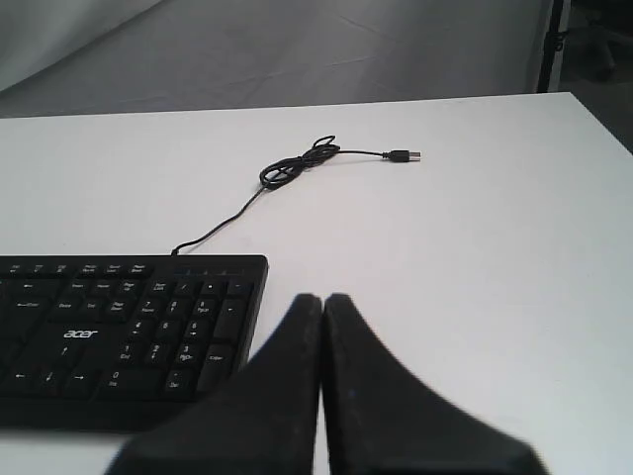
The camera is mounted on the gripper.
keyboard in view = Y
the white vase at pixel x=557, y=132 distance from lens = No white vase in this image
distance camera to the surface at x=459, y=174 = 19.7 inches
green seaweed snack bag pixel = Not found
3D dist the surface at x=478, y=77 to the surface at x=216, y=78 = 23.4 inches
